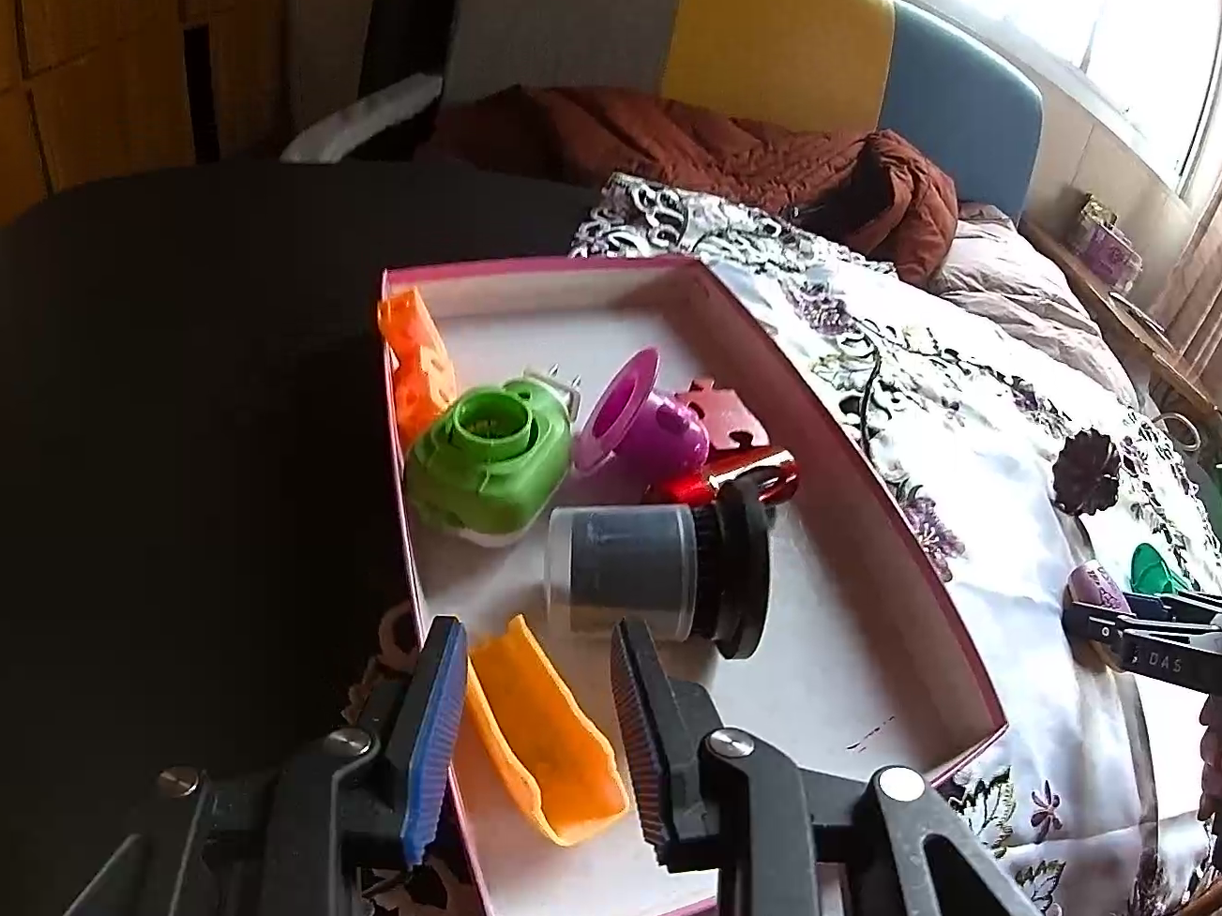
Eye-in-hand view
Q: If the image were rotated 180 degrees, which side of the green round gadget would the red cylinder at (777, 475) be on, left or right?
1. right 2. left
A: 2.
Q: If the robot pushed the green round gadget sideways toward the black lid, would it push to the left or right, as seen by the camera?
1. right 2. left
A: 1.
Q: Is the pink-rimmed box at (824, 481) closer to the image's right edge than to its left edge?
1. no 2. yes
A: 2.
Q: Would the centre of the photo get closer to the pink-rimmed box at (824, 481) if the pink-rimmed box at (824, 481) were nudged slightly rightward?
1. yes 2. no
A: 2.
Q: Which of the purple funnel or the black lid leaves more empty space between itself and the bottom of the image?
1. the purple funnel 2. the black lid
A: 1.
